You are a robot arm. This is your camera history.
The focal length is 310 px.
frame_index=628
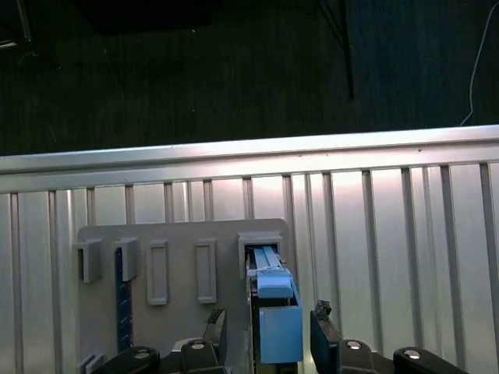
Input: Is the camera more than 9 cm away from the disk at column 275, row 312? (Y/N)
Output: Y
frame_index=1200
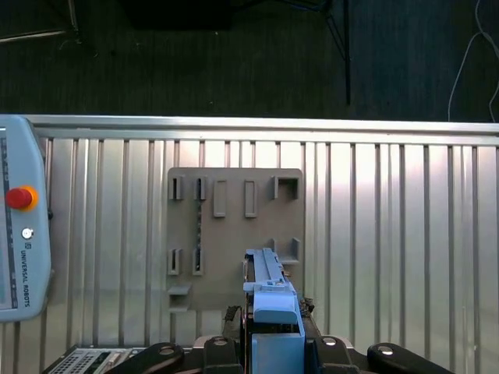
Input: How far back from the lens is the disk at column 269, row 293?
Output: about 13.4 cm
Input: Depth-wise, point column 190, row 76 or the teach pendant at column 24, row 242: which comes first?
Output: the teach pendant at column 24, row 242
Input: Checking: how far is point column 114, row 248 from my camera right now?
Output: about 47.4 cm
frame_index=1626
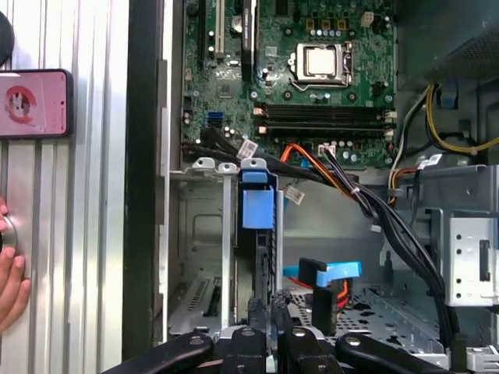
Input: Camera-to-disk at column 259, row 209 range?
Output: about 21.2 cm
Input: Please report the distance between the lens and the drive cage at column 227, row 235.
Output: about 21.3 cm
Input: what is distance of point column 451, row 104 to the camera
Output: about 36.8 cm
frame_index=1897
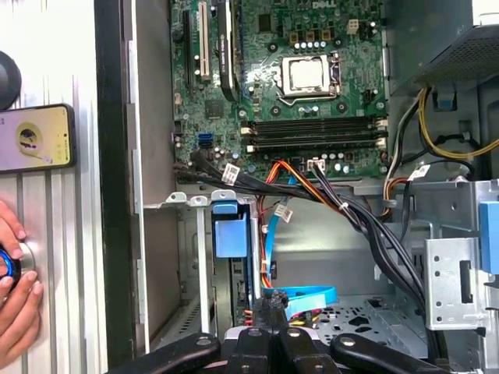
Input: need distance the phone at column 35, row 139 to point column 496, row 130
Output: about 53.5 cm
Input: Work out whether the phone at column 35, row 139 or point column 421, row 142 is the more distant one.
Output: the phone at column 35, row 139
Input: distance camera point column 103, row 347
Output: about 38.8 cm
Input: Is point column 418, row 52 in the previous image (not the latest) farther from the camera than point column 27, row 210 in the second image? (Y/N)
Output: N
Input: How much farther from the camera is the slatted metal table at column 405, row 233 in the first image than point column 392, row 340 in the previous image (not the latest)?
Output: 5.6 cm
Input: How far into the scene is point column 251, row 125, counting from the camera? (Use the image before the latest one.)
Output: about 35.2 cm
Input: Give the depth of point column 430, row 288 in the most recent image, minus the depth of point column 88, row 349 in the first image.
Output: -9.1 cm
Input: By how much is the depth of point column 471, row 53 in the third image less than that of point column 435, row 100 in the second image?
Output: 107.3 cm
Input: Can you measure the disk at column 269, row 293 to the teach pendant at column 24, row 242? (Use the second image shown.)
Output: about 44.4 cm
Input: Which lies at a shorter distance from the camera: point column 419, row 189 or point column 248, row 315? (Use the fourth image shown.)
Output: point column 248, row 315
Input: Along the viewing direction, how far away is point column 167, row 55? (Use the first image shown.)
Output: about 114.8 cm
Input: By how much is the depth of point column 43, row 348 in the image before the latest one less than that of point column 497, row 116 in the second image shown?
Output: 99.0 cm
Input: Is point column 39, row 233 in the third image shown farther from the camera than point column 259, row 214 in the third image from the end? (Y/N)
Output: N
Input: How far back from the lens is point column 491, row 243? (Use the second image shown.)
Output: about 48.7 cm
